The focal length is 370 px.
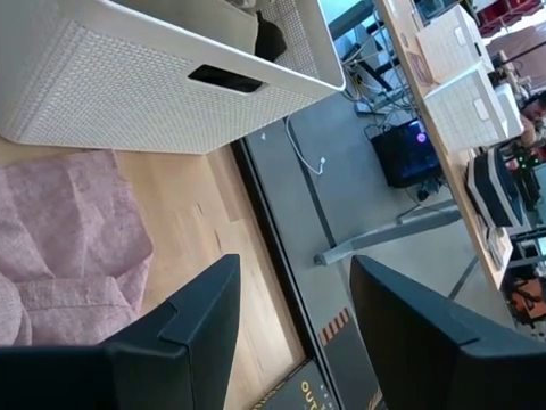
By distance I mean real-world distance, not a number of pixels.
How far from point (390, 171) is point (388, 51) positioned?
50.66 inches

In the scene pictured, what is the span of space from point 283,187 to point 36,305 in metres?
2.000

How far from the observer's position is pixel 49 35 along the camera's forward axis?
236mm

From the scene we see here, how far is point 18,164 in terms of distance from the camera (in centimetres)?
34.0

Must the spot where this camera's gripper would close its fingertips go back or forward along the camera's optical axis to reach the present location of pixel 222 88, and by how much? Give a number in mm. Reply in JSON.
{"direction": "forward", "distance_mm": 225}

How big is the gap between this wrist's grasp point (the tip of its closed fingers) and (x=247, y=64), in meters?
0.239

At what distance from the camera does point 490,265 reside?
1.672m

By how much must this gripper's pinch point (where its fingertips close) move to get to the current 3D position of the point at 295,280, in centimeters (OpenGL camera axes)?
(2.7, -9.9, -46.8)

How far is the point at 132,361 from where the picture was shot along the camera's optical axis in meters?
0.040

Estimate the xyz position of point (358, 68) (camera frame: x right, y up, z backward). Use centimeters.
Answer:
(85.5, 135.9, -370.9)

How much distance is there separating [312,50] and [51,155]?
1.013ft

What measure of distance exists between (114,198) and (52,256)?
0.095 metres

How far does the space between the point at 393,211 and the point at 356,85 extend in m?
1.284

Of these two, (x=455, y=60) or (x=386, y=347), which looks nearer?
(x=386, y=347)

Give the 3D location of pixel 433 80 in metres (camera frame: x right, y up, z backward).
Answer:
(0.884, 0.686, -2.049)

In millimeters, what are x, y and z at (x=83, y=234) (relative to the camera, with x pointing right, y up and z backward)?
(-187, -29, -357)

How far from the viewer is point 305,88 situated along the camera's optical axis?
0.380 meters

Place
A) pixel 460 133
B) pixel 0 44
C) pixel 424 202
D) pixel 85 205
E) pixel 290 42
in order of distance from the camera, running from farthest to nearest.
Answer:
pixel 424 202 > pixel 460 133 > pixel 290 42 > pixel 85 205 > pixel 0 44

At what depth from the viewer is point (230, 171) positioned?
56.2 centimetres

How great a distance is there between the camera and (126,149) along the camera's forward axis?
42.9cm

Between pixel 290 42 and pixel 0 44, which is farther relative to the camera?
pixel 290 42

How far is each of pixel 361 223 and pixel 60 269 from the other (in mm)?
2718

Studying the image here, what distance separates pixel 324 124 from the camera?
9.713 ft

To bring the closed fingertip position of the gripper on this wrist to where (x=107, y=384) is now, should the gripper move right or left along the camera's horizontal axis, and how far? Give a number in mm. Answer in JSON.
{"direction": "left", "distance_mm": 24}

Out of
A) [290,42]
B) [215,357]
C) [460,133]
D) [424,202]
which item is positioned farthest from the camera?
[424,202]

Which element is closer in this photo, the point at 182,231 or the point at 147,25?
the point at 147,25

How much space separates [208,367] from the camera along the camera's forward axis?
71 mm
